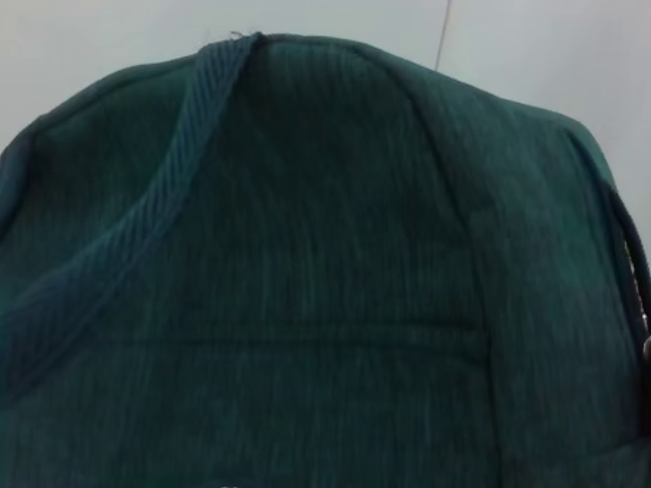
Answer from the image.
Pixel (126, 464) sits 0.24 m from the camera.
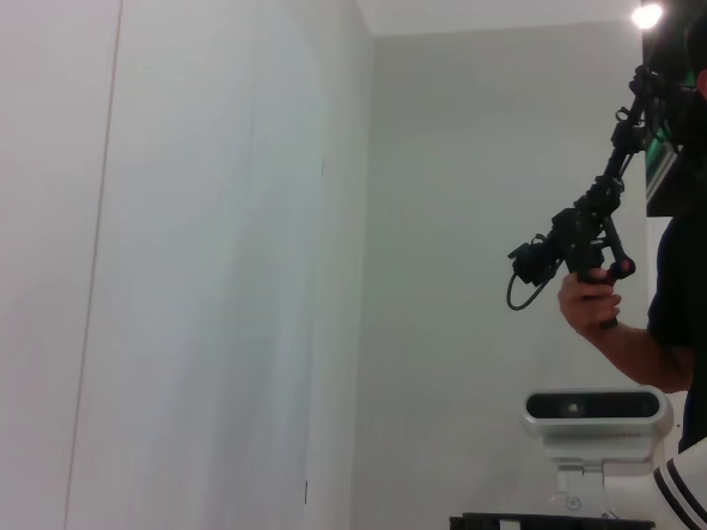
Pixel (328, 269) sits 1.26 m from the camera.
